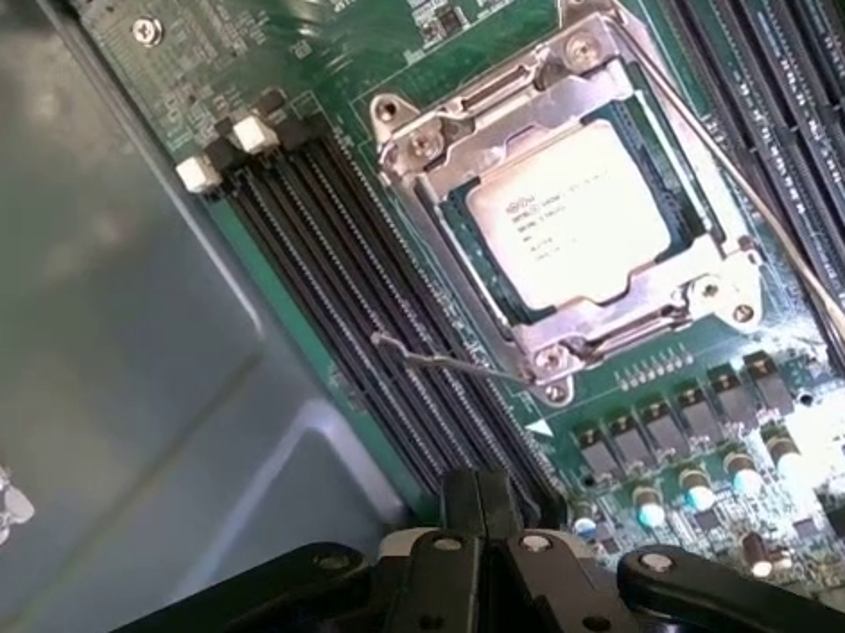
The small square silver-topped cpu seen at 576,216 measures 4.3 cm across.
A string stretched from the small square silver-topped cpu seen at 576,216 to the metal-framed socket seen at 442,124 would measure 4.2 cm.
